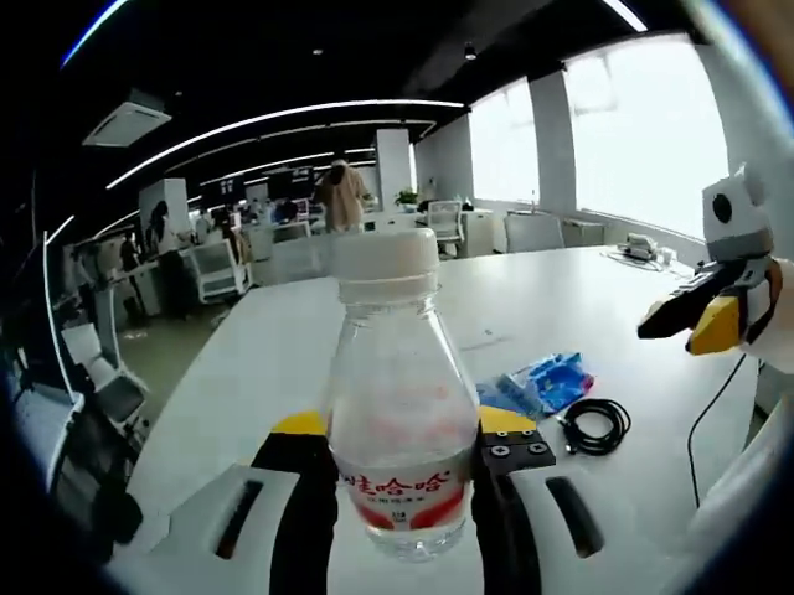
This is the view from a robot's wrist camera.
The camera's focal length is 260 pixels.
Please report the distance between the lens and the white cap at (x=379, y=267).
6.8 centimeters
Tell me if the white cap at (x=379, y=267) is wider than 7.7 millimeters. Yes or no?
Yes
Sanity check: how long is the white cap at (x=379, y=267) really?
3.0 centimeters
